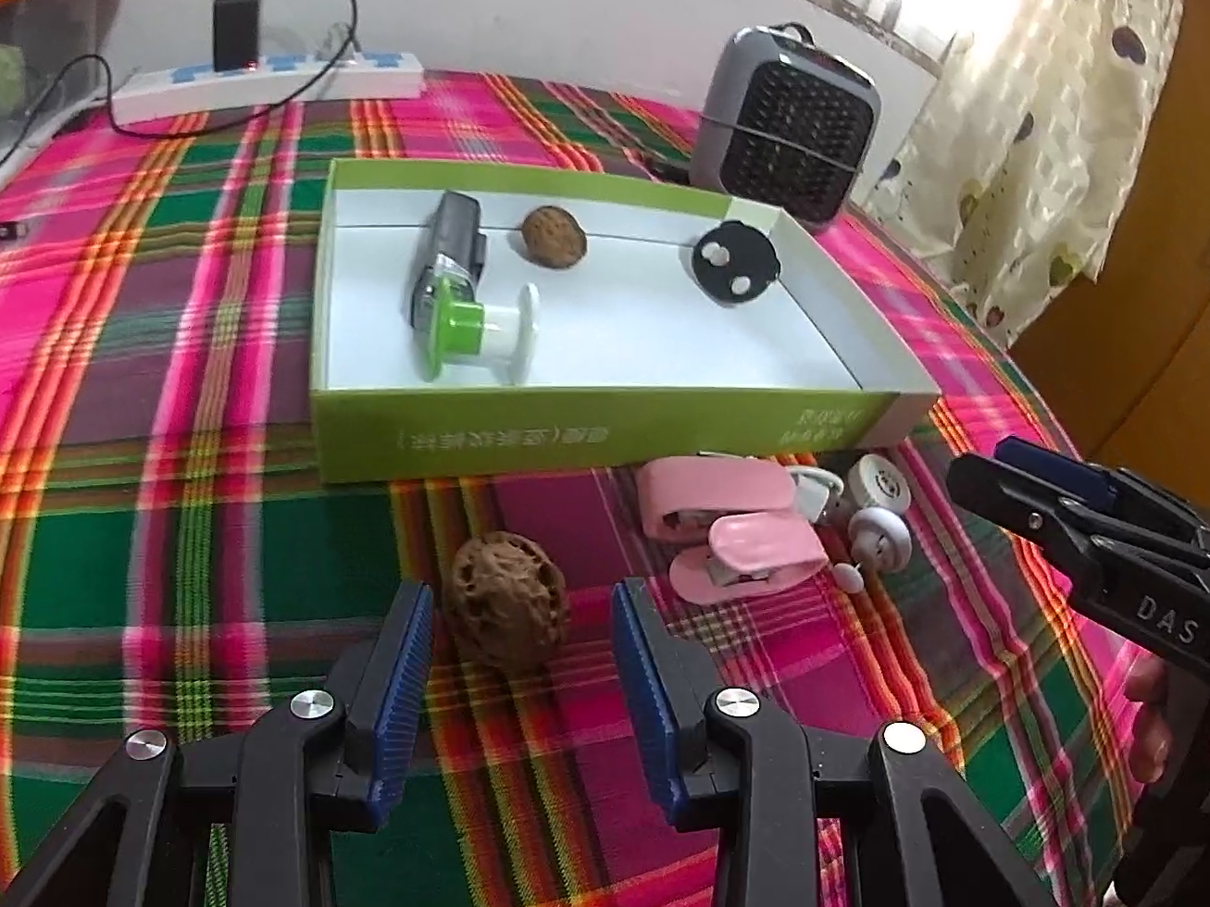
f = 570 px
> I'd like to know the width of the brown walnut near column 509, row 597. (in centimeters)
Roughly 2.9 cm.
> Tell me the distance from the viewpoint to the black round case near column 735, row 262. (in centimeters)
Roughly 24.9 cm.
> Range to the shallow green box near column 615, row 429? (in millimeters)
Roughly 159 mm.
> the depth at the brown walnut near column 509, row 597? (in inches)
Roughly 4.7 in.
